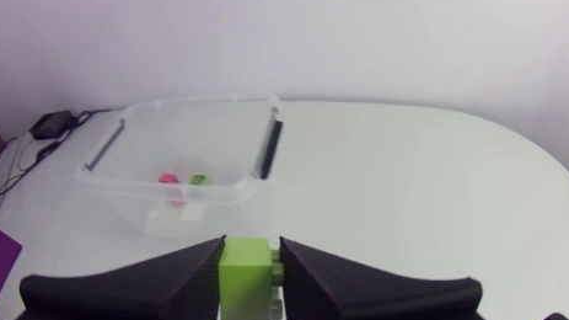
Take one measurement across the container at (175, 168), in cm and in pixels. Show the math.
Actual size ~ 22.7 cm
Opposite edges: (175, 100), (184, 238)
Size in the image = sqrt((184 - 175)**2 + (238 - 100)**2) = 138 px
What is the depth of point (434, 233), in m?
0.366
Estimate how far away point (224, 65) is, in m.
0.672
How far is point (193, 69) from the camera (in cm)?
70.2
